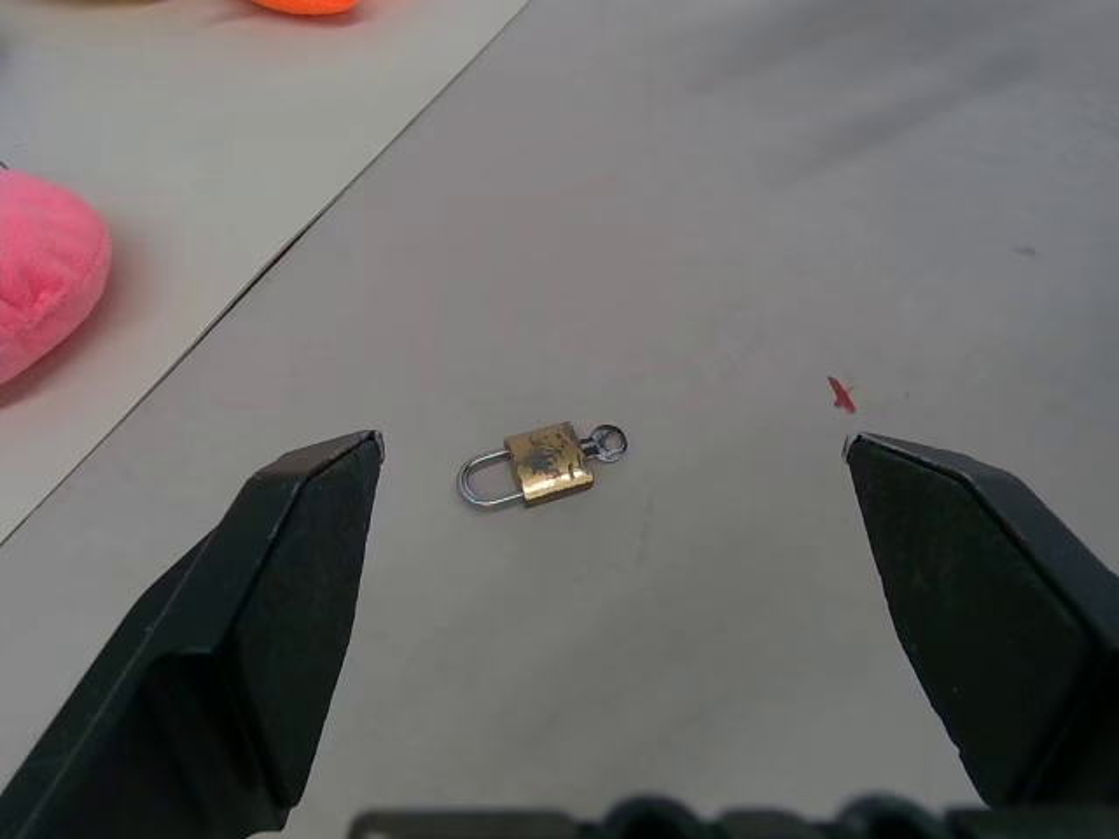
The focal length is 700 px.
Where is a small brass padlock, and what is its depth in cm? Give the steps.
Position in the image: (549, 455)
Edges: (459, 489), (627, 441)
Size in the image = sqrt((627 - 459)^2 + (489 - 441)^2) = 175 px
Physical size: about 5.7 cm
Depth = focal length * physical size / size in the image = 700 * 5.7 / 175 = 22.8 cm
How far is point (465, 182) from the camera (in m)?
0.296
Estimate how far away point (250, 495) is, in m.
0.072
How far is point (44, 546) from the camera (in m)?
0.204
